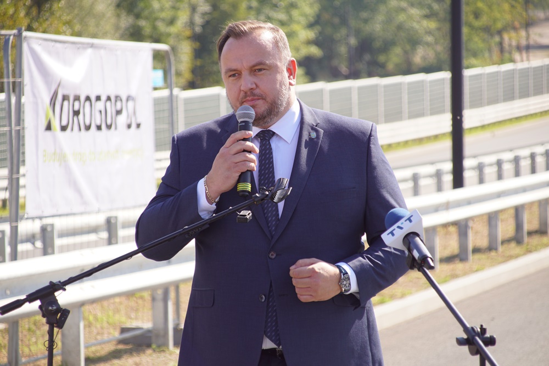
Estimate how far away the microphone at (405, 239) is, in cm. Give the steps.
Edges: (396, 208), (413, 269)
Actual span across the line of sight ≈ 15.9 cm
Span in pixels = √((413 - 396)² + (269 - 208)²) = 63 px
Focal length ≈ 3080 px
Depth = focal length × actual span / span in pixels = 3080 × 15.9 / 63 = 777.3 cm
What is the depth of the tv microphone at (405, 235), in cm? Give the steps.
Edges: (396, 208), (413, 269)
Actual span across the line of sight ≈ 15.9 cm
Span in pixels = √((413 - 396)² + (269 - 208)²) = 63 px
Depth = focal length × actual span / span in pixels = 3080 × 15.9 / 63 = 777.3 cm
